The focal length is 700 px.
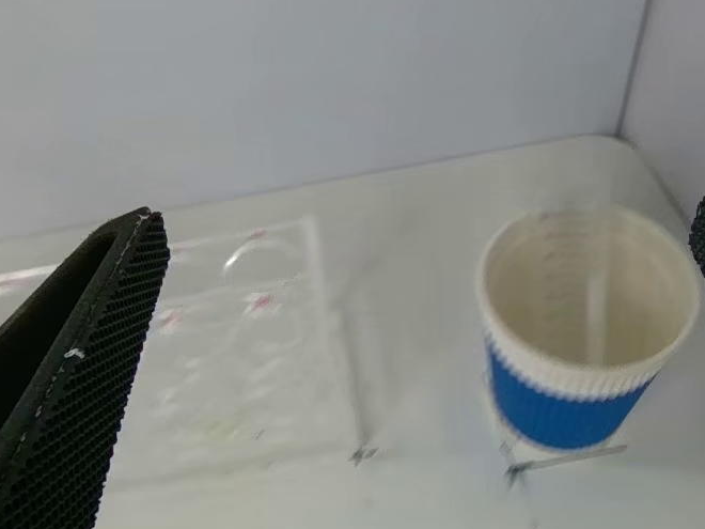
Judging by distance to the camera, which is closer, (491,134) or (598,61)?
(598,61)

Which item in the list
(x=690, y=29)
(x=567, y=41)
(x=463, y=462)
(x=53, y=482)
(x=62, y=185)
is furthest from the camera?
(x=62, y=185)

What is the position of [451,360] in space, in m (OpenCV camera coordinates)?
(0.048, 0.046, 0.337)

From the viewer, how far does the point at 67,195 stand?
16.00 inches

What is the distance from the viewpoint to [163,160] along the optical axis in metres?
0.40

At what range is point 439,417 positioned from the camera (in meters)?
0.32

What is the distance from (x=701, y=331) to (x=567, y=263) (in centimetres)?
10.9

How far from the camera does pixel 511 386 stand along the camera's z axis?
10.34 inches

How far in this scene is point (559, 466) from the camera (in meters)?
0.30

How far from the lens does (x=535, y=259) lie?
27.1 cm

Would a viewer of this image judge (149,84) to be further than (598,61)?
No

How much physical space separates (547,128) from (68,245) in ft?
0.97

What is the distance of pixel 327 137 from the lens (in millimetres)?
401

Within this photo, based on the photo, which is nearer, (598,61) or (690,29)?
(690,29)

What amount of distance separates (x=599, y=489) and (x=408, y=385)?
95 millimetres

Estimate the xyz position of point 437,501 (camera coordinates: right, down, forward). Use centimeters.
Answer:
(3.6, 10.0, 29.5)

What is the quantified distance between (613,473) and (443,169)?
0.20m

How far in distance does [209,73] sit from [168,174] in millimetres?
74

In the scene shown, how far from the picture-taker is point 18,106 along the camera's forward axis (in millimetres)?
357

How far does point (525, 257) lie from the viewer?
27.0cm

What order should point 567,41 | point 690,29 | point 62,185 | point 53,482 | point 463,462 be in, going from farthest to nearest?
point 62,185
point 567,41
point 690,29
point 463,462
point 53,482

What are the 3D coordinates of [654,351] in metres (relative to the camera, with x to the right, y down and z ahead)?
(0.111, 0.032, 0.252)

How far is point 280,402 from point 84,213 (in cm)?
18.7
